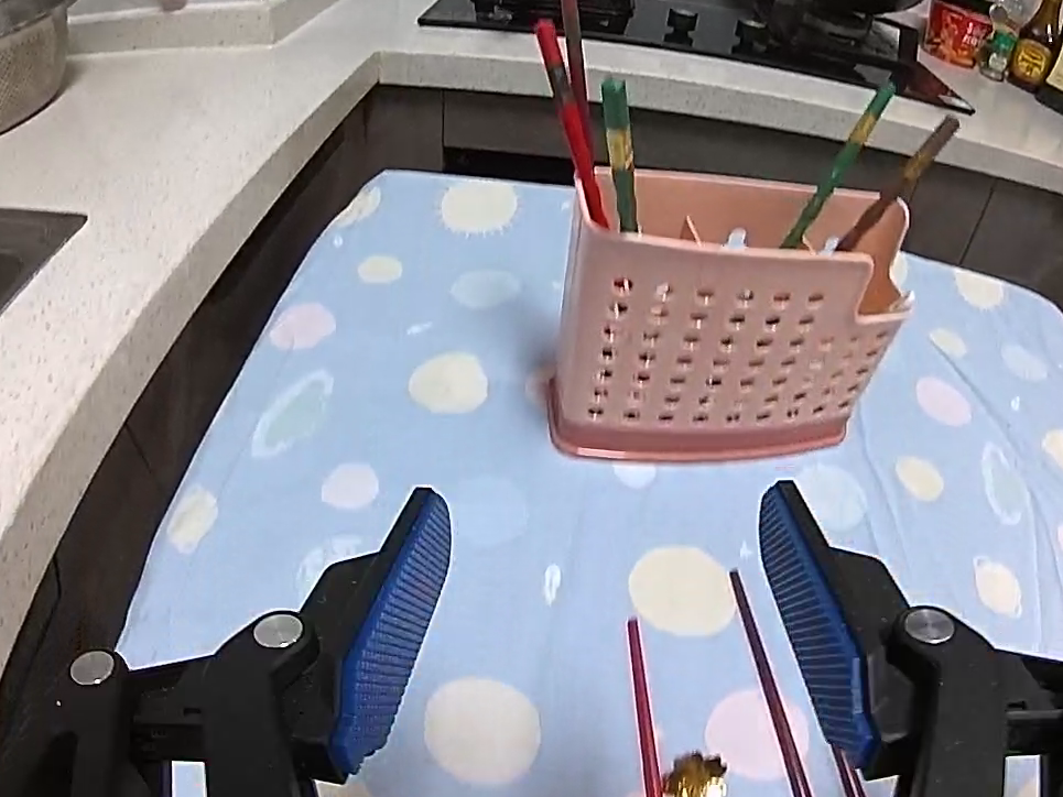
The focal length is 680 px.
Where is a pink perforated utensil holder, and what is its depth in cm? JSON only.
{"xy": [712, 346], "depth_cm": 32.4}
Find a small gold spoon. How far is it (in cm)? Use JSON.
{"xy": [694, 784], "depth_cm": 22.6}
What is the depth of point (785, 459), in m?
0.388
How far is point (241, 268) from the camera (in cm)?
44.4
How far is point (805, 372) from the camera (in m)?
0.349
